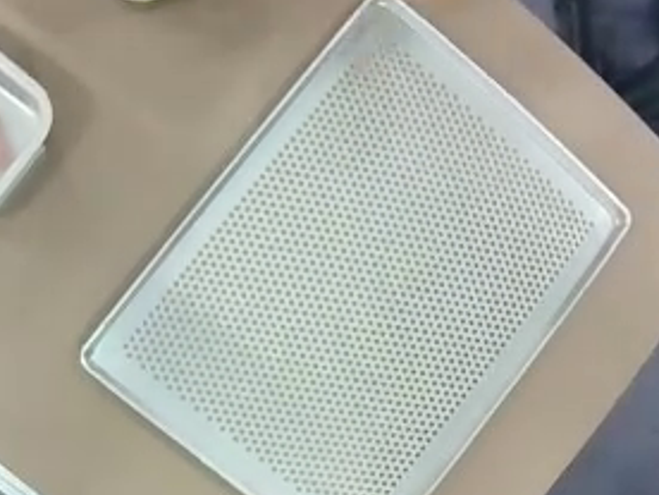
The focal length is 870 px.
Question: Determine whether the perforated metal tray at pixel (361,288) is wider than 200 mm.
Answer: yes

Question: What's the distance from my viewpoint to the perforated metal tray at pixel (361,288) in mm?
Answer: 710

